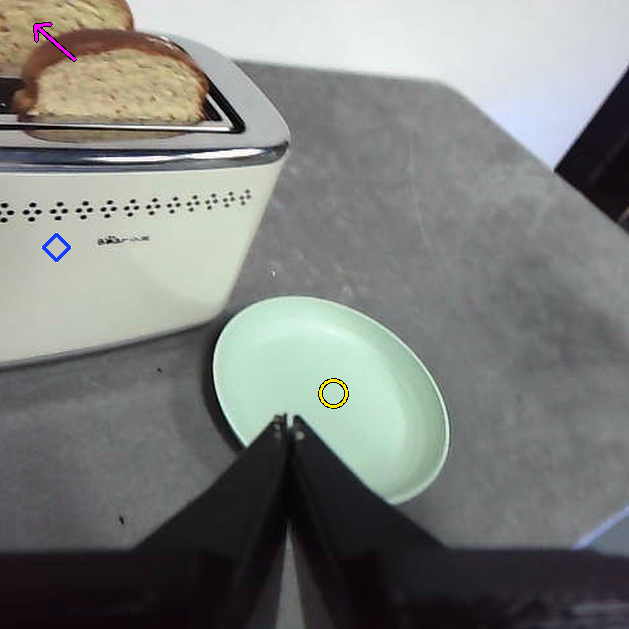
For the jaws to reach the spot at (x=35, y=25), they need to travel 143 millimetres to the left, 107 millimetres up and 260 millimetres forward.
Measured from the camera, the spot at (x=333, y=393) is 492 millimetres away.
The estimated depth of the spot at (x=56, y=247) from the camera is 343 millimetres.
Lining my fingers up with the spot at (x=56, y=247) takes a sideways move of 132 millimetres to the left.
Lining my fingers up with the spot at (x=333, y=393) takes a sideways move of 38 millimetres to the right.
